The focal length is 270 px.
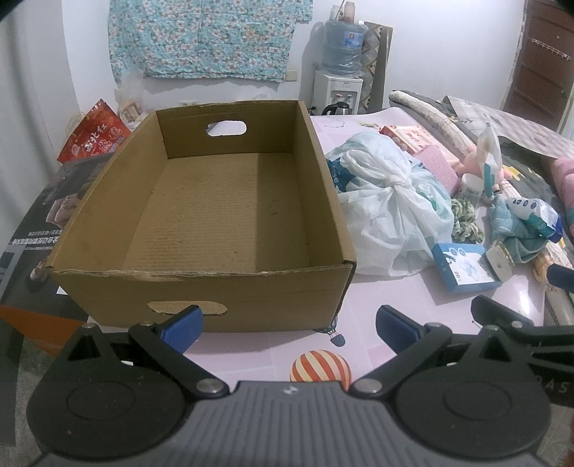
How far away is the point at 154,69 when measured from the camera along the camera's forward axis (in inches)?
51.78

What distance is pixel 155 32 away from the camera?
113.6 cm

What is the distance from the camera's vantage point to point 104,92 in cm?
118.3

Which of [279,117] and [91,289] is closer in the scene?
[91,289]

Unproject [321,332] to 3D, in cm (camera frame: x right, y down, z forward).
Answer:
(3.5, 9.7, 28.4)

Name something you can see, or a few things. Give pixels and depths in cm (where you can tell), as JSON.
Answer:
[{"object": "blue mask box", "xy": [463, 268], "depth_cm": 30.7}, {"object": "blue towel", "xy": [517, 230], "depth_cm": 34.0}, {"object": "empty brown cardboard box", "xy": [201, 277], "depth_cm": 19.9}, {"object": "knotted white plastic bag", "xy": [391, 201], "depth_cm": 31.4}, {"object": "water dispenser", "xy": [341, 83]}, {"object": "red bag", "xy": [93, 137], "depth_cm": 105.6}]

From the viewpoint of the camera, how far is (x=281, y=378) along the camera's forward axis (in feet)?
0.82

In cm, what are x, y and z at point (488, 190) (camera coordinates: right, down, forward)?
(38.1, -10.4, 40.4)

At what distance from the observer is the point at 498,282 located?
30.4cm

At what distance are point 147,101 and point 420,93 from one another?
213.3cm

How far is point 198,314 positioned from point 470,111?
0.98 m

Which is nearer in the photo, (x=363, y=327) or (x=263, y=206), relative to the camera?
(x=363, y=327)

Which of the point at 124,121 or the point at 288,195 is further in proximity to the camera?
the point at 124,121

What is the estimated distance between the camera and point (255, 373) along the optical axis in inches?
9.87

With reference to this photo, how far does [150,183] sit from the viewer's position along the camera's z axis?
427mm

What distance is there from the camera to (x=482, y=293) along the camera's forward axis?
31.9 centimetres

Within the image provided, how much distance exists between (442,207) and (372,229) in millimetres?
120

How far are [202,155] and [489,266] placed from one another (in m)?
0.56
